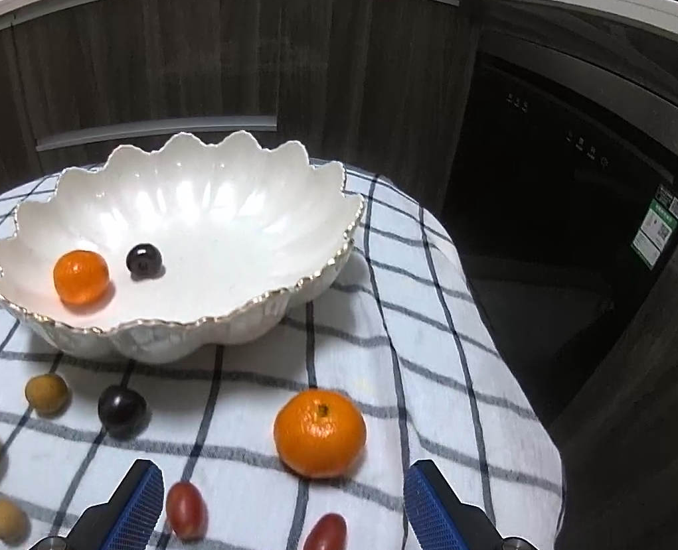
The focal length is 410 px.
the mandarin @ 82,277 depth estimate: 10 in
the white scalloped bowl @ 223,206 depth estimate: 15 in
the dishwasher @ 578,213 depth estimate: 19 in
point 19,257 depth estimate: 10 in
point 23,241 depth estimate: 10 in
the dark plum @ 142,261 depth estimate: 11 in
